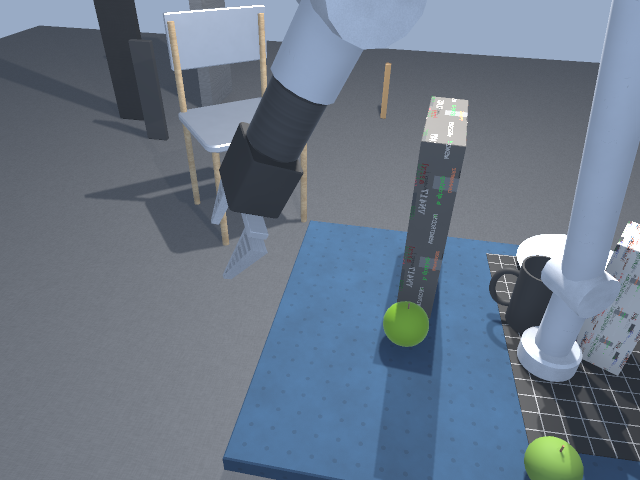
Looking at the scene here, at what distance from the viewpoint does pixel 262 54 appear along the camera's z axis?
2.113 m

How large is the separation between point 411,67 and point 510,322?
3.904m

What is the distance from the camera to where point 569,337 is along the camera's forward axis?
65.2 cm

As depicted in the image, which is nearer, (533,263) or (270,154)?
(270,154)

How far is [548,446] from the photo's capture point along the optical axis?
545 mm

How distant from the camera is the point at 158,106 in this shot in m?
2.803

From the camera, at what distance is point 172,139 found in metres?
2.941

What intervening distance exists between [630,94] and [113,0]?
300.2cm

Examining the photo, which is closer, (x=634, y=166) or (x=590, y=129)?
(x=590, y=129)

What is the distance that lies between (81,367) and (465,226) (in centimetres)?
165.1

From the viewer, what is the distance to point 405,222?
2.244 metres

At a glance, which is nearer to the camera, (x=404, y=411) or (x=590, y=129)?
(x=590, y=129)

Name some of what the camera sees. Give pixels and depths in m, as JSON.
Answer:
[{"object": "box", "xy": [623, 317], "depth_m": 0.650}]

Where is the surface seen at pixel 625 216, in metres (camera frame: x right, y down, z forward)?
(1.466, -0.113, 2.323)

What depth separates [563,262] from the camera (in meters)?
0.609

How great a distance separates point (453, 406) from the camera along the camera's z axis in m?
0.650

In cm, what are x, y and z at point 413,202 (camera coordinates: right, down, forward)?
(13.0, -5.2, 67.1)

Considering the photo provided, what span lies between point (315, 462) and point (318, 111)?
1.440 feet
